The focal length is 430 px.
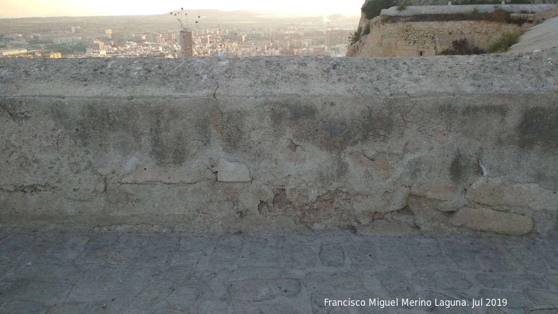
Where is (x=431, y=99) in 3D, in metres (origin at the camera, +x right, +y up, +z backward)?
(0.82, 0.31, -2.31)

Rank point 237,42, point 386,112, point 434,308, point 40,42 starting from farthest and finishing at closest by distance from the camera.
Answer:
point 237,42, point 40,42, point 386,112, point 434,308

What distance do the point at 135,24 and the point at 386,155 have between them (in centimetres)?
1808

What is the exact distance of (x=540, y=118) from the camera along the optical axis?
2.29 metres

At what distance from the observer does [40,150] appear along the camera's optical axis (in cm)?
249

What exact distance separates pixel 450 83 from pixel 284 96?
916 mm

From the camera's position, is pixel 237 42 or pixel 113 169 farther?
pixel 237 42

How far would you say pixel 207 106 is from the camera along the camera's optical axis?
7.73 ft

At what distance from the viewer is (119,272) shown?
2.23 m

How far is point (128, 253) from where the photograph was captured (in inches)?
94.7

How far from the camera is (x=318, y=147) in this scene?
95.3 inches

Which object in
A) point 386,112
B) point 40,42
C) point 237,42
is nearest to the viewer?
point 386,112

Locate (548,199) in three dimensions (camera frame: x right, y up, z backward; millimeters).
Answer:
(1519, -238, -2420)

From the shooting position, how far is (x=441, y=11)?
1163cm

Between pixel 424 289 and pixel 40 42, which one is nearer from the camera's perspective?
pixel 424 289

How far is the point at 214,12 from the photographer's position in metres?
34.1

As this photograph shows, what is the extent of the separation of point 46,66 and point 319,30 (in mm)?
20055

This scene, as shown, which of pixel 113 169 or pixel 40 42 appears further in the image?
pixel 40 42

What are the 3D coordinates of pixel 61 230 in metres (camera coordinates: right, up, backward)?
(-1.33, -0.45, -2.62)

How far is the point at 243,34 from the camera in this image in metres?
14.4

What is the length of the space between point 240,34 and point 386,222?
39.7 ft

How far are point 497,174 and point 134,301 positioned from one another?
6.64 ft

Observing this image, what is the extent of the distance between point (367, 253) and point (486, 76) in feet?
3.90
